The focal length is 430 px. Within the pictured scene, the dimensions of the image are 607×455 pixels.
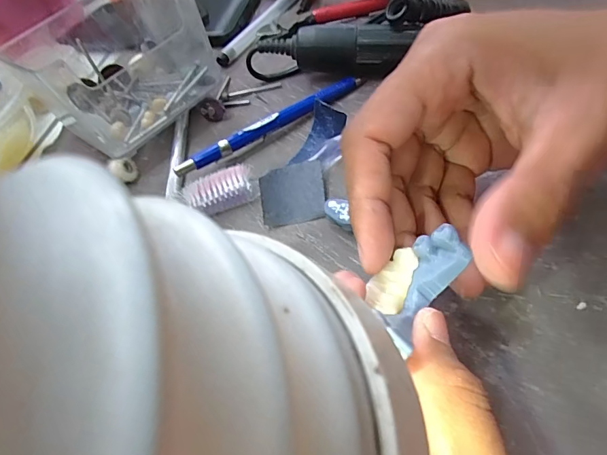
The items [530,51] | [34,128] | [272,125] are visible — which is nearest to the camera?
[530,51]

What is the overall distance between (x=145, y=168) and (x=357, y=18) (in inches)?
7.48

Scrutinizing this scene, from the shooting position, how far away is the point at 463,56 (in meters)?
0.137

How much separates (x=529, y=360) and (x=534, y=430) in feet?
0.082

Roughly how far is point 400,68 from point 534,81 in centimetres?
4.2

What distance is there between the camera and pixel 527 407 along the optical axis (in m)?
0.154

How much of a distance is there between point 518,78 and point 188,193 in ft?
0.530

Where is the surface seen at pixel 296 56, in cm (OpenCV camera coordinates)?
(-0.4, -10.7, 27.0)

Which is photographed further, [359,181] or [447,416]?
[359,181]

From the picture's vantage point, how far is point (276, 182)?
0.738 ft

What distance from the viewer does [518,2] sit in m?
0.318

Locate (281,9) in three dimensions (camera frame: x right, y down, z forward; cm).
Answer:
(-1.7, -17.0, 33.9)

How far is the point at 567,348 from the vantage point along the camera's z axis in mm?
163

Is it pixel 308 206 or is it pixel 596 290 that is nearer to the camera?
pixel 596 290

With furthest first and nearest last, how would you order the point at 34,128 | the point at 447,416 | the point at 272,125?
the point at 34,128 → the point at 272,125 → the point at 447,416

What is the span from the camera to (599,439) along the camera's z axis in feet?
0.474

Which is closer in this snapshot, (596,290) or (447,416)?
(447,416)

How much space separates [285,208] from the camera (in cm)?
22.1

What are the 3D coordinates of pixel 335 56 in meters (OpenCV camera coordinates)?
(0.019, -0.104, 0.264)

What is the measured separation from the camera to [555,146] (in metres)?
0.122

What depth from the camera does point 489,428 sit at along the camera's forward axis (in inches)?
4.05

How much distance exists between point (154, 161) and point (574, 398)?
241 millimetres
